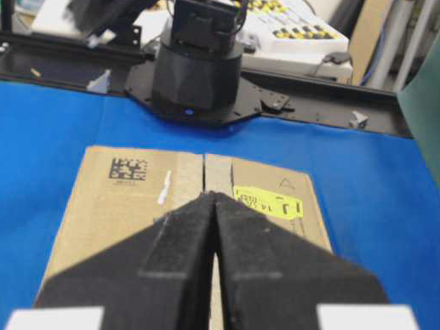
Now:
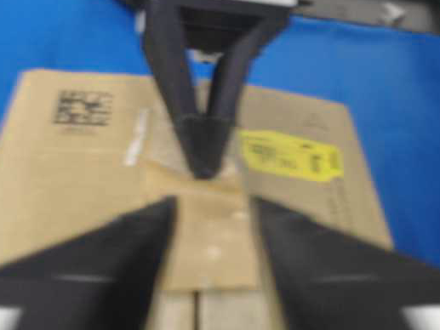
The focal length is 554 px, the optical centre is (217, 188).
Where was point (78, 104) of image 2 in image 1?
[124, 167]
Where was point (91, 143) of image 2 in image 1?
[134, 190]
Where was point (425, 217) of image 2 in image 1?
[376, 265]
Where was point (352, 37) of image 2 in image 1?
[325, 136]
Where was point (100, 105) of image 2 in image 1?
[138, 167]
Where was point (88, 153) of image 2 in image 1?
[132, 196]
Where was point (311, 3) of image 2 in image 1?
[294, 110]
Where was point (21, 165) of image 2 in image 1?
[89, 201]
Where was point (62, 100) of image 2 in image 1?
[113, 164]
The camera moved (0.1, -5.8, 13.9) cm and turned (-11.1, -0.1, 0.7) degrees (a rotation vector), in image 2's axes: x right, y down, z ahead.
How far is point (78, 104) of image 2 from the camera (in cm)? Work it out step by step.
Match in image 1: (124, 167)
Lens distortion: small
Without the rotation = (124, 167) rotated by (11.1, 0.1, -0.7) degrees = (122, 59)
Parallax in y = 59 - 104 = -45 px
Pixels from centre = 59 - 188 = -129 px
Depth = (focal length * move down - pixels from centre * move ahead) / parallax = (554 * (-5.8) - (-129) * 13.9) / (-45) = (-3213.2 - (-1793.1)) / (-45) = -1420.1 / (-45) = 31.6 cm
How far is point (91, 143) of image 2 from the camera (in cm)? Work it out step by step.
Match in image 1: (134, 190)
Lens distortion: small
Without the rotation = (134, 190) rotated by (11.1, 0.1, -0.7) degrees = (133, 82)
Parallax in y = 82 - 143 = -61 px
Pixels from centre = 82 - 188 = -106 px
Depth = (focal length * move down - pixels from centre * move ahead) / parallax = (554 * (-5.8) - (-106) * 13.9) / (-61) = (-3213.2 - (-1473.4)) / (-61) = -1739.8 / (-61) = 28.5 cm
